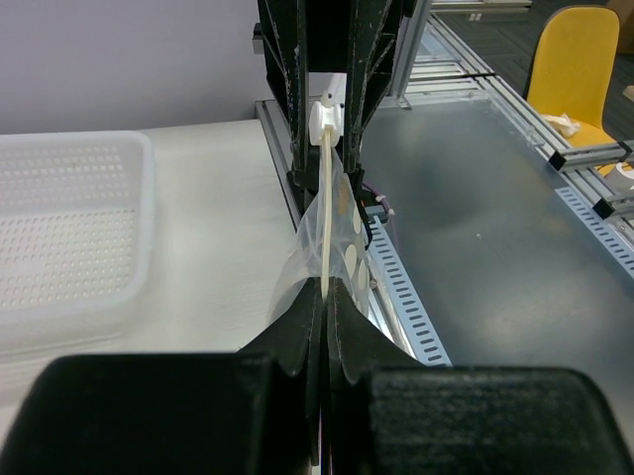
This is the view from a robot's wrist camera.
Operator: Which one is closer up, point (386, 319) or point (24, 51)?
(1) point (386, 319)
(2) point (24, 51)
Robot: 1
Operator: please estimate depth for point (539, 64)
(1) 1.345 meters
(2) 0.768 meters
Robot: 1
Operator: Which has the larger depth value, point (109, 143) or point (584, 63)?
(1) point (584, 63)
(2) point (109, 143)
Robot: 1
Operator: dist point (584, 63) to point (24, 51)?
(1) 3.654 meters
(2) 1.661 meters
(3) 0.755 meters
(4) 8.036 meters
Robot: 2
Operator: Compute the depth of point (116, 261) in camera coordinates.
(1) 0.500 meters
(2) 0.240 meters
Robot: 1
